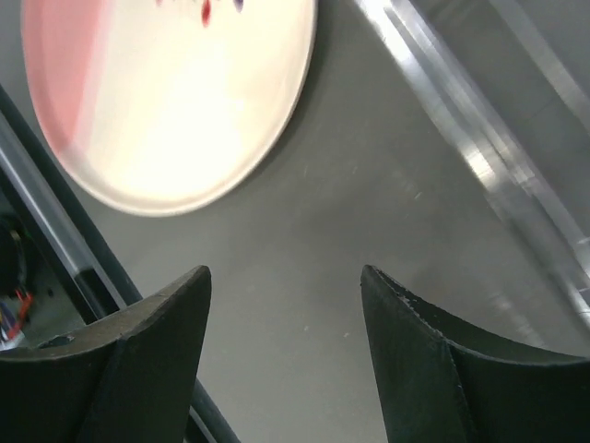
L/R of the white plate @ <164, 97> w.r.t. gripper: Left
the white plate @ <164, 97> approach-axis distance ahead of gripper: 4.7 inches
